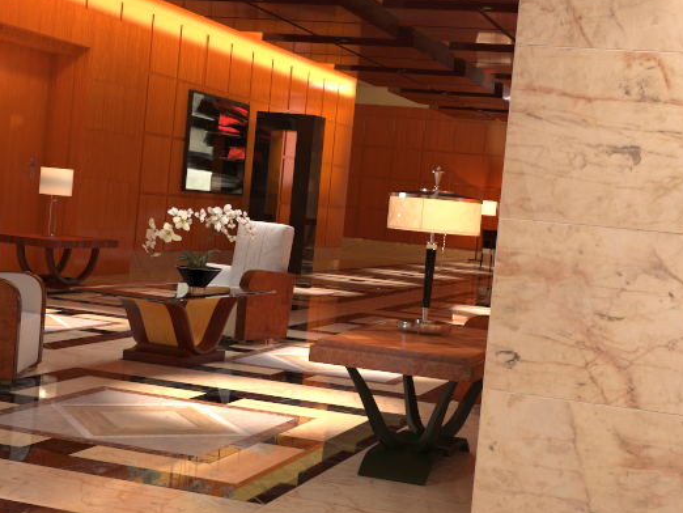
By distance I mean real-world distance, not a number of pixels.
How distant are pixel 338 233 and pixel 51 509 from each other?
18972 millimetres

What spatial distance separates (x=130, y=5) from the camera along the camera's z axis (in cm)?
1490

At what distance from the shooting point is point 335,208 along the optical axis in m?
22.9

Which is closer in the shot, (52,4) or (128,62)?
(52,4)

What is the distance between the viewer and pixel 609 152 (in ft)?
12.7

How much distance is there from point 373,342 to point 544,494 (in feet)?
4.35

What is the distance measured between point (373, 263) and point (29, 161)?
10.4 metres

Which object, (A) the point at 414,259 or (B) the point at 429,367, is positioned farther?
(A) the point at 414,259

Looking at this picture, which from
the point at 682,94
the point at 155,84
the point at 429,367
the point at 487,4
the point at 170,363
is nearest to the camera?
the point at 682,94

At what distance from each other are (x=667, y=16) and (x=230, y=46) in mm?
14427

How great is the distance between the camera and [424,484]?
5.06 metres

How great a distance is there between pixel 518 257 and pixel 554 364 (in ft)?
1.27

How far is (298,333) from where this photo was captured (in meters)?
10.3

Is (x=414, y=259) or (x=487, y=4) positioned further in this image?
(x=414, y=259)

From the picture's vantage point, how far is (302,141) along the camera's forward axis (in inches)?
717

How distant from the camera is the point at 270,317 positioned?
9392 millimetres

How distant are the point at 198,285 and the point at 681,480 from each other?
16.0 ft

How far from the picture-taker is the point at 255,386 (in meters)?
7.29

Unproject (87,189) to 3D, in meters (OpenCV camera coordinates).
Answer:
(-3.06, -0.81, 14.11)

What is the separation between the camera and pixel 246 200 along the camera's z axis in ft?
62.1

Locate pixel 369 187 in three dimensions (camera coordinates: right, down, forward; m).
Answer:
(0.74, -1.78, 30.03)

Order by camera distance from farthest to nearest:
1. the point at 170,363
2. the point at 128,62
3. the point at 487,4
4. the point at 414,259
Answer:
the point at 414,259 → the point at 128,62 → the point at 487,4 → the point at 170,363

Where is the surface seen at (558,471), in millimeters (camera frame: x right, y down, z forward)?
(740, 735, 3934)
